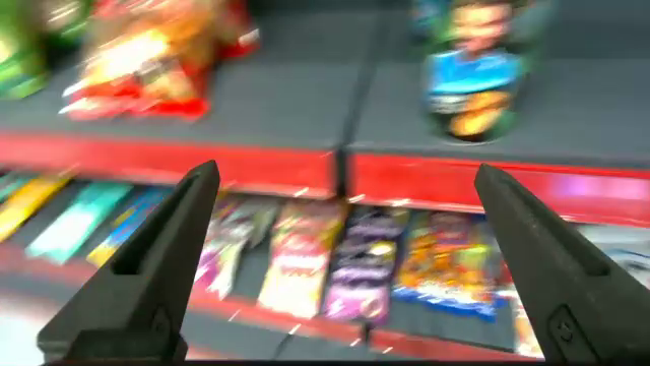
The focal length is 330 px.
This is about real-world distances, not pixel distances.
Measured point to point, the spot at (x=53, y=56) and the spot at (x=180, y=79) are 28.3 centimeters apart.
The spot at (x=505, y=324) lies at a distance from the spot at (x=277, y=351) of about 38.5 centimeters.
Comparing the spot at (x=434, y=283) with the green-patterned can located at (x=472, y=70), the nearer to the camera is the green-patterned can located at (x=472, y=70).
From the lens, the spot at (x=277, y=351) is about 58.5 centimeters away.
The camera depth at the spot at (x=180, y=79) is 32.1 centimeters.
